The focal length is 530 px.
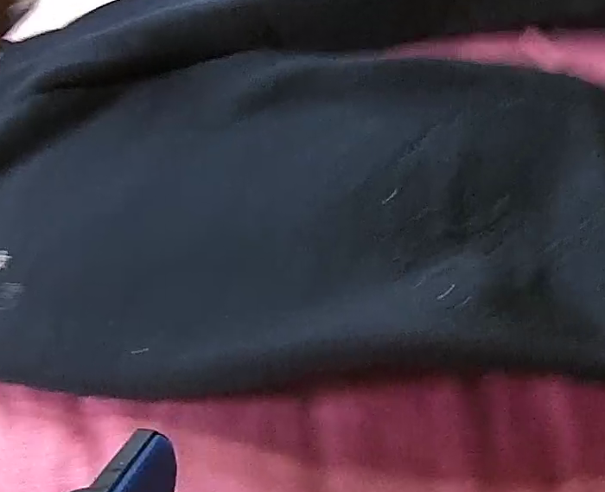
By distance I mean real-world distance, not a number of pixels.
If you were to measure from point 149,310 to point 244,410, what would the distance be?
0.186 feet

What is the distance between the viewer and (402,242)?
0.204 m

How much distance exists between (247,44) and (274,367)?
20.6cm

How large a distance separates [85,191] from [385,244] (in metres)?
0.162

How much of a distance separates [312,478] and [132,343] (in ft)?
0.286

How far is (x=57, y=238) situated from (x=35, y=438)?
0.099m

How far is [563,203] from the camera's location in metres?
0.198

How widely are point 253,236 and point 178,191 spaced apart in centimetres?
5.2

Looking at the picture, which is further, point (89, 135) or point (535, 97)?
point (89, 135)

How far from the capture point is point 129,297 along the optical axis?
0.711ft

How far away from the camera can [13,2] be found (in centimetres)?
165.7

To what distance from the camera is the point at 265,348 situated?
187 mm

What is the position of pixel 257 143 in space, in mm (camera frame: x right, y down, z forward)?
(-23, -49, 257)

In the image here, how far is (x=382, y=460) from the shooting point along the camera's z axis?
165 mm

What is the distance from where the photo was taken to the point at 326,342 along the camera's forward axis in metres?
0.181

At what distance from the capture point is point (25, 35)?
1.795 feet

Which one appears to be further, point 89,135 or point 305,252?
point 89,135

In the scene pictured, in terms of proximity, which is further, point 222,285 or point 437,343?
point 222,285

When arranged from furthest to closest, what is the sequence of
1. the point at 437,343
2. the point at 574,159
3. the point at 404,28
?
the point at 404,28, the point at 574,159, the point at 437,343

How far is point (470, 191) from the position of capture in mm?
212

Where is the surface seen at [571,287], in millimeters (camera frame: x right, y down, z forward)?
(95, 14, 173)

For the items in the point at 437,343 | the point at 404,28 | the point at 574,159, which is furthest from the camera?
the point at 404,28

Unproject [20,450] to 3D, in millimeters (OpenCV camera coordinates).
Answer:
(-123, 82, 194)
